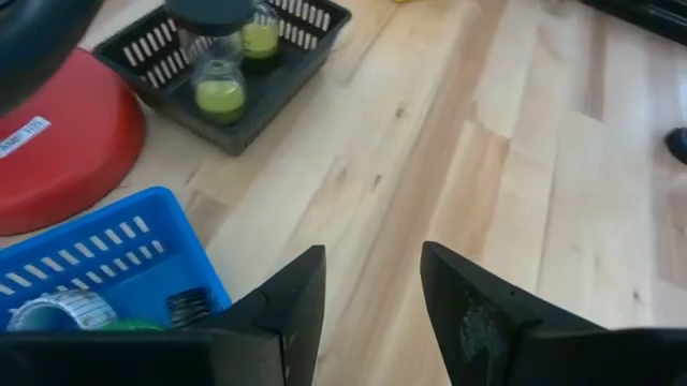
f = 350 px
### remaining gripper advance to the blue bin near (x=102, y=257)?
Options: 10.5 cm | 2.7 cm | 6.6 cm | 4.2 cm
6.6 cm

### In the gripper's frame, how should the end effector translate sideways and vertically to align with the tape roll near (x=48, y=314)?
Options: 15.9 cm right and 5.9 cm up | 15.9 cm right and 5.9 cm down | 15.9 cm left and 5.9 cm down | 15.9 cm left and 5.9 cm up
15.9 cm left and 5.9 cm down

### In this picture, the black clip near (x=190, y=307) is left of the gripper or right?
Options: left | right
left

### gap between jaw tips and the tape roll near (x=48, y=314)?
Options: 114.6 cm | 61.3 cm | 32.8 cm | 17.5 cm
17.5 cm

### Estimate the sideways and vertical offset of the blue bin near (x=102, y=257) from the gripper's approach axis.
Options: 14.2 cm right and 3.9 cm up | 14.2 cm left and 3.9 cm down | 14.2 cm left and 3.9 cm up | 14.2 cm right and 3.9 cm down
14.2 cm left and 3.9 cm down

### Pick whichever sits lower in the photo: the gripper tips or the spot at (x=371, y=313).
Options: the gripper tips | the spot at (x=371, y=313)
the spot at (x=371, y=313)

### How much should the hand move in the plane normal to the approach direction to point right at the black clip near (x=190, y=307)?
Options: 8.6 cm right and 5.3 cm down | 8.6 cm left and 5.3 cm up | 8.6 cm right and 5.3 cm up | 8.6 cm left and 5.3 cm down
8.6 cm left and 5.3 cm down

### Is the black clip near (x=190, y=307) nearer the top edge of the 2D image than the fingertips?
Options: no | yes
no

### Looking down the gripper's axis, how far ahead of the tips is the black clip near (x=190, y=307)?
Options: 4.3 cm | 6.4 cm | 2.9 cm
4.3 cm

